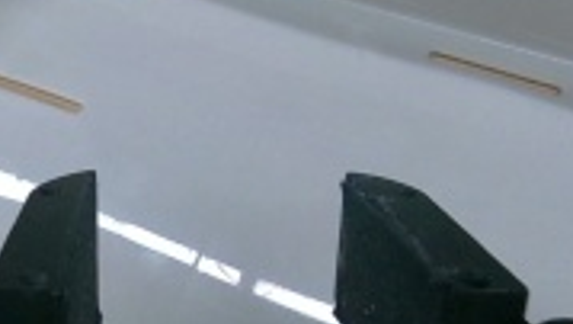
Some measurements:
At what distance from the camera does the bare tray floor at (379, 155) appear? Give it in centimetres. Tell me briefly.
The distance between the lens and the bare tray floor at (379, 155) is 18.5 centimetres.
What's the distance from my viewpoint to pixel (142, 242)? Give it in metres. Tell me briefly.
Pixel (142, 242) lies at roughly 0.165 metres from the camera.
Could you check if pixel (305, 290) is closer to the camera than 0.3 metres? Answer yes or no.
yes
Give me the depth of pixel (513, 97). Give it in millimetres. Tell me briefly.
The distance between the lens and pixel (513, 97) is 199 millimetres.
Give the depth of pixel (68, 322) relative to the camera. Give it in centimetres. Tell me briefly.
The estimated depth of pixel (68, 322) from the camera is 7.1 centimetres.
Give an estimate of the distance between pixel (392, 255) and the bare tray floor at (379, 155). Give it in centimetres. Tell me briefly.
A string stretched from pixel (392, 255) to the bare tray floor at (379, 155) would measure 10.0 centimetres.
